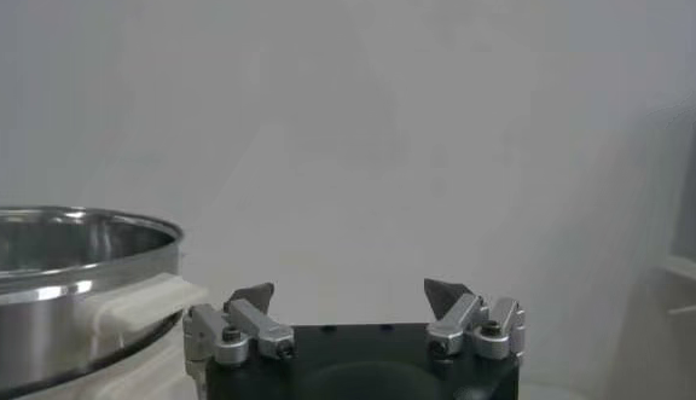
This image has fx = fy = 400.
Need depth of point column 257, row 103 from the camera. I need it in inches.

That's 23.6 inches.

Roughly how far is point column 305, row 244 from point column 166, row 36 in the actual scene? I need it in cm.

Roughly 38.5 centimeters in a straight line.

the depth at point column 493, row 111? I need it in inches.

22.5 inches.

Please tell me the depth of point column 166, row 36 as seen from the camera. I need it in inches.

About 23.8 inches.

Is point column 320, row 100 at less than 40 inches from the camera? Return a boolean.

True

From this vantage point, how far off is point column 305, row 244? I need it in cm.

Roughly 61.9 centimeters from the viewpoint.

